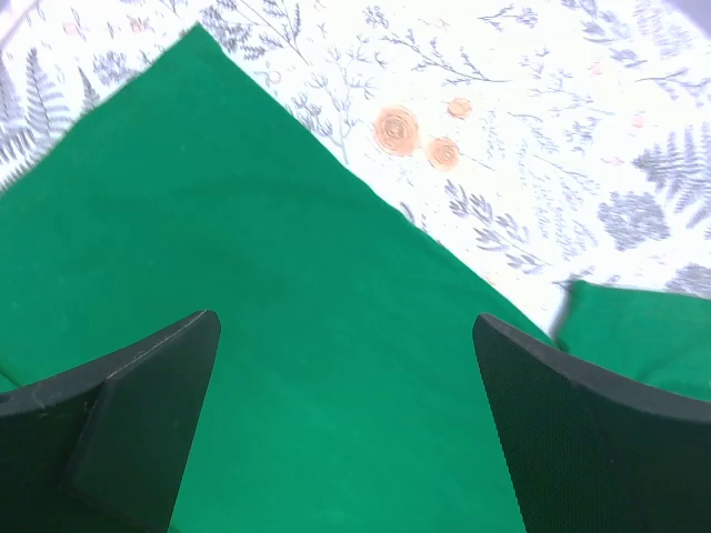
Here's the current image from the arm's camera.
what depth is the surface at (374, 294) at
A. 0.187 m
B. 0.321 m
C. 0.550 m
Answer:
B
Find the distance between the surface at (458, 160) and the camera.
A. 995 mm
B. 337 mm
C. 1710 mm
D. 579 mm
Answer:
B
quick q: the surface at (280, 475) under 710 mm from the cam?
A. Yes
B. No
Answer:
A
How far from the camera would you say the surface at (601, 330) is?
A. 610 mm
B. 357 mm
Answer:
B
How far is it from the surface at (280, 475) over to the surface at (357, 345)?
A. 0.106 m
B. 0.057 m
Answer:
A
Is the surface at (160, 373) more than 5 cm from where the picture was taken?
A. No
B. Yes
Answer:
B
